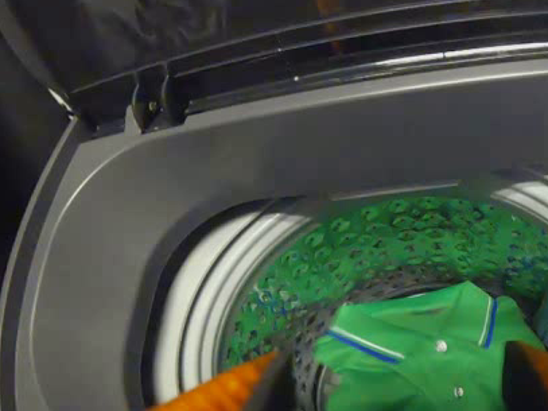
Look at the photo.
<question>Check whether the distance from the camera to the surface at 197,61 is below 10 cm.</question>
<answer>No</answer>
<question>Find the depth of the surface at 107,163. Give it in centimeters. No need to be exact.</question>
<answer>25</answer>
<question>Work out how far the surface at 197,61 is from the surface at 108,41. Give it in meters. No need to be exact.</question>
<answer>0.06</answer>
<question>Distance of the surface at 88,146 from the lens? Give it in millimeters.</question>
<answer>274</answer>
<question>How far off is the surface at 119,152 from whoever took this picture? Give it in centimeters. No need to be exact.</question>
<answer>25</answer>
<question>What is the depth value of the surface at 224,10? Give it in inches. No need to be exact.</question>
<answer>9</answer>
